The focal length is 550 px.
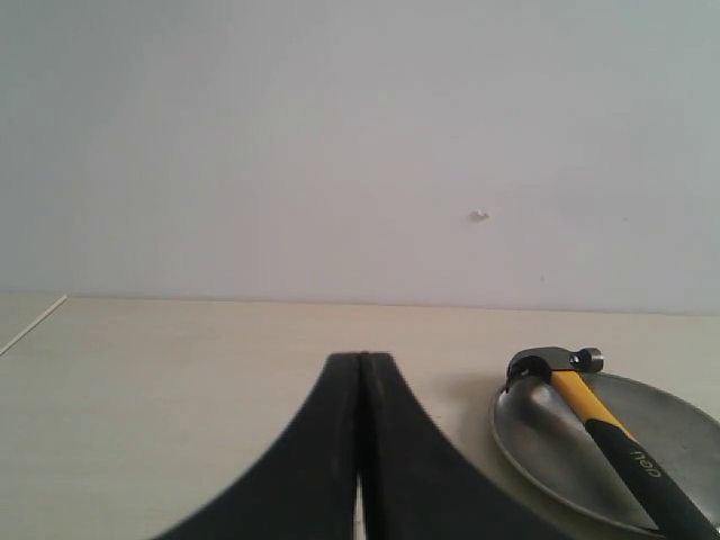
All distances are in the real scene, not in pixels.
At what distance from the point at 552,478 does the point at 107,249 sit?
1.767ft

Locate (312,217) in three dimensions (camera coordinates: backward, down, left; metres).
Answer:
(-0.648, -0.032, 0.053)

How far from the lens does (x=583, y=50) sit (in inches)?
22.43

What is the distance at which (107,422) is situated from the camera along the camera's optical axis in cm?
47.1

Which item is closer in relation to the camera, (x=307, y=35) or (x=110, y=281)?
(x=307, y=35)

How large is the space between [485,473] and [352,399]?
14.85 inches

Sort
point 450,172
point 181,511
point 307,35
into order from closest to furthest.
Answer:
point 181,511
point 307,35
point 450,172

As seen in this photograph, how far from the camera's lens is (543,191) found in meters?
0.63

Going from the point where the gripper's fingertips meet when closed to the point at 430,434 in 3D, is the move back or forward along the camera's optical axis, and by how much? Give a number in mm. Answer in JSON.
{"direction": "back", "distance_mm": 36}

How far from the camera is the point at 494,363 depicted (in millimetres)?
576

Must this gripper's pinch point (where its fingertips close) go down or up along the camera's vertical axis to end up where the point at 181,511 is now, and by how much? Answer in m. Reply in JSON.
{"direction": "down", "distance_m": 0.151}

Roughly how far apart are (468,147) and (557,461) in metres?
0.33

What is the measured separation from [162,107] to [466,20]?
12.97 inches

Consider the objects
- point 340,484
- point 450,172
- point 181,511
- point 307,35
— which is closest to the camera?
point 340,484

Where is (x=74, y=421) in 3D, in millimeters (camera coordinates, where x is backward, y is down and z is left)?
(-472, 149, 238)

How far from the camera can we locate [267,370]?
550 mm

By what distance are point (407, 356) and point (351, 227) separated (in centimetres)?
16.5

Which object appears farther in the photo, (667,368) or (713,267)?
(713,267)

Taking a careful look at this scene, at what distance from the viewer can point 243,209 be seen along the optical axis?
644 millimetres

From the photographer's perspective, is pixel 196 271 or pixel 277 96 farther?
pixel 196 271

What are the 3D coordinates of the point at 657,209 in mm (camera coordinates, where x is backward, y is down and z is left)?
(-640, -40, -343)

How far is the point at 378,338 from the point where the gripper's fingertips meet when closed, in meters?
0.50

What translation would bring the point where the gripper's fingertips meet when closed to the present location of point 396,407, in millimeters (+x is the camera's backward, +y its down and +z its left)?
(29, -5, -5)

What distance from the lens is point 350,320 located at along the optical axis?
2.163ft

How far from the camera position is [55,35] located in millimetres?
568

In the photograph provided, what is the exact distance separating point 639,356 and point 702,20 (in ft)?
1.15

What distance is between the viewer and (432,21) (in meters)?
0.56
